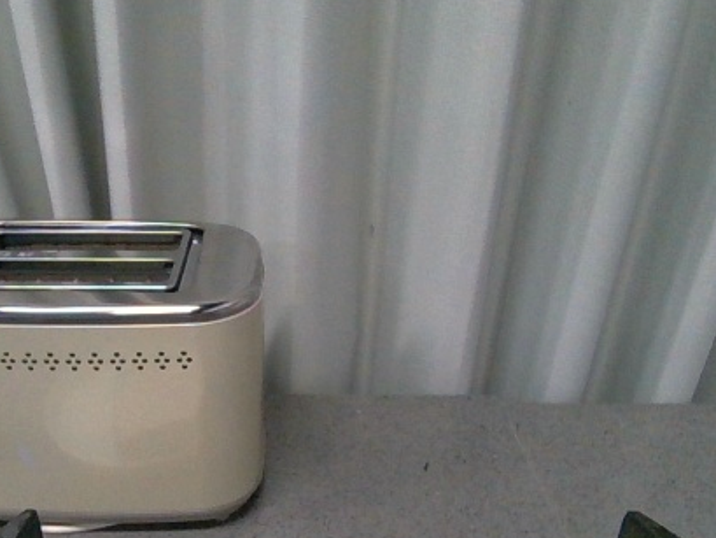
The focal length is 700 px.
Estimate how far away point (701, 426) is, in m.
0.620
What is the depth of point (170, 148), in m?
0.603
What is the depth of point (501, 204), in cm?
58.4
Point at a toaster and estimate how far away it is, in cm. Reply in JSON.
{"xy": [72, 363], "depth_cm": 42.2}
